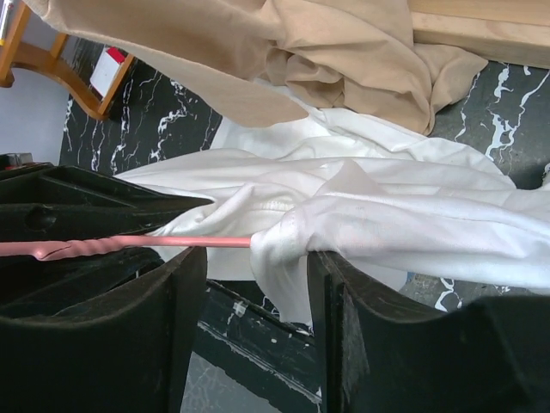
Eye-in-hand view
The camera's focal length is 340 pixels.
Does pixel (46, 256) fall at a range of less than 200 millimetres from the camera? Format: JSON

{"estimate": true}

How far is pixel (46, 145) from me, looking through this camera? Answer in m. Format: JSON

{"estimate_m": 0.676}

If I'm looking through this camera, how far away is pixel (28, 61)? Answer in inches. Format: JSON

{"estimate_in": 21.3}

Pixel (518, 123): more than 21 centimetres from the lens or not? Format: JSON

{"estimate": true}

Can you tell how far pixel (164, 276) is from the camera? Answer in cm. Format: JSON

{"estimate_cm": 9.8}

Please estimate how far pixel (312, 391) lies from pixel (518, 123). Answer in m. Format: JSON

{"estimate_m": 0.414}

